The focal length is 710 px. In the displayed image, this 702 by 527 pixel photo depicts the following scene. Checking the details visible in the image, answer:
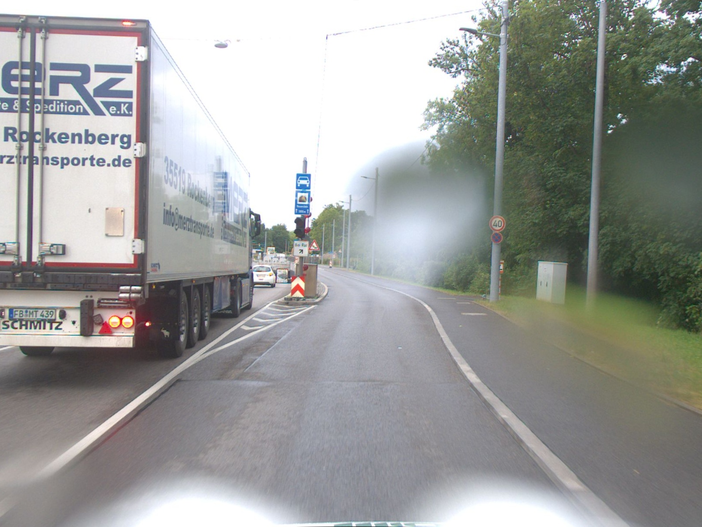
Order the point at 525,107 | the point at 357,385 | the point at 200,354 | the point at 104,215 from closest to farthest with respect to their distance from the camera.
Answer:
the point at 104,215 → the point at 357,385 → the point at 200,354 → the point at 525,107

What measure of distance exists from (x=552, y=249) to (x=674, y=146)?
974 cm

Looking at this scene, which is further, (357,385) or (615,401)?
(357,385)

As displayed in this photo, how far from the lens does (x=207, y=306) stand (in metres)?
13.5

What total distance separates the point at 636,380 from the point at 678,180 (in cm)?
1869

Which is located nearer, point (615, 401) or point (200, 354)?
point (615, 401)

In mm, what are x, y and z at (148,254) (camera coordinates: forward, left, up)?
(7990, 2278, 92)

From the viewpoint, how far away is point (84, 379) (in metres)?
9.09

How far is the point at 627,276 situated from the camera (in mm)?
28722

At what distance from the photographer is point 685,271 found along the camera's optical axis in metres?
24.0

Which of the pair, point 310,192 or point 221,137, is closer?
point 221,137

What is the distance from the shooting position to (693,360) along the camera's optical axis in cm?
1070

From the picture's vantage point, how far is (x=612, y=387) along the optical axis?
8.68m

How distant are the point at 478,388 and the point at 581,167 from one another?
23466 mm

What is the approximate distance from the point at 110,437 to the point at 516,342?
348 inches

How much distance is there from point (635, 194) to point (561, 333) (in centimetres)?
1335

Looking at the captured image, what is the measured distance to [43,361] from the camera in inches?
414

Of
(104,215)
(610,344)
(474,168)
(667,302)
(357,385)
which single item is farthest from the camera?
(474,168)

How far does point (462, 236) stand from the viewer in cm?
4890

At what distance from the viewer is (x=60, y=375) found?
9.30 metres

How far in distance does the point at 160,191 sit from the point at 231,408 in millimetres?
2770

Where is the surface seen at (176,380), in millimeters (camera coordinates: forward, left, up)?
(9107, 2238, -1433)

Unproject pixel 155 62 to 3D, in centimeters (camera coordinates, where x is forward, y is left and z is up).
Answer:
(827, 229, 224)
